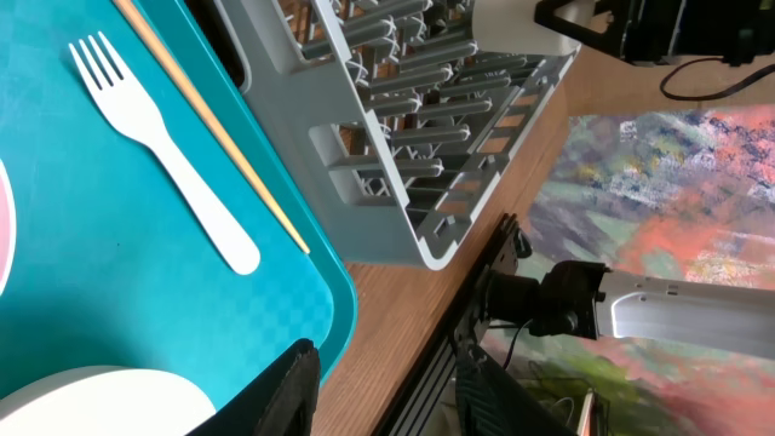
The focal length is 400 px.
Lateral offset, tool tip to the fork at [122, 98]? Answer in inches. left 5.6 in
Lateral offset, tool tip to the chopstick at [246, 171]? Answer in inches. left 3.8 in
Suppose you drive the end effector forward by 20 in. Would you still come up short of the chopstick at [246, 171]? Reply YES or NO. NO
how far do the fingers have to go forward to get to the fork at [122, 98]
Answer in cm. 14.4 cm
